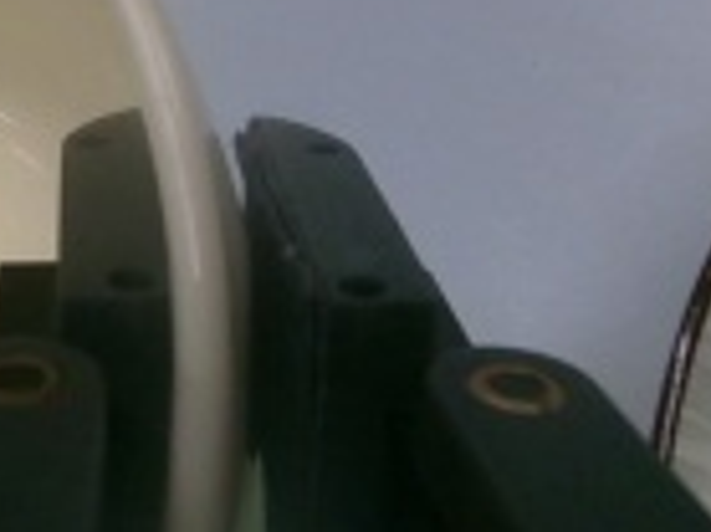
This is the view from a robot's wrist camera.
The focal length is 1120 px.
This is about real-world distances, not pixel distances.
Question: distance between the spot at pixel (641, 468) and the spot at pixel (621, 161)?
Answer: About 100 mm, straight-line.

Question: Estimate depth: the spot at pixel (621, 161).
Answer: The camera is 162 mm from the spot at pixel (621, 161).

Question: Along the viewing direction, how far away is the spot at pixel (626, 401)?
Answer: 155 mm from the camera.

